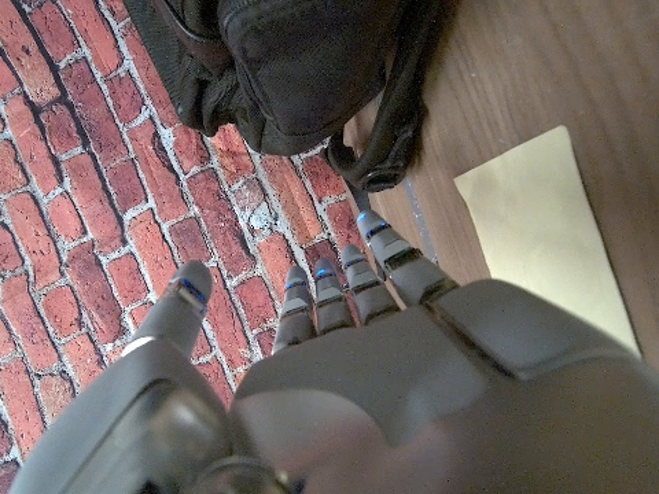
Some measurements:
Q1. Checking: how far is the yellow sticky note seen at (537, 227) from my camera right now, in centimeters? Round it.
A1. 16cm from the camera.

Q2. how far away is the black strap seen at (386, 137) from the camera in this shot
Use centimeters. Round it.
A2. Roughly 21cm from the viewpoint.

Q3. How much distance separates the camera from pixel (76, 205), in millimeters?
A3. Pixel (76, 205) sits about 526mm away.

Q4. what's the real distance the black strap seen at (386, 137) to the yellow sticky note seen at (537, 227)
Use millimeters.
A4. Roughly 98mm.

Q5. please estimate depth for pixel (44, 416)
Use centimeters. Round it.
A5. Pixel (44, 416) sits about 50cm away.

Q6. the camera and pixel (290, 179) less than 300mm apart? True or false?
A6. false

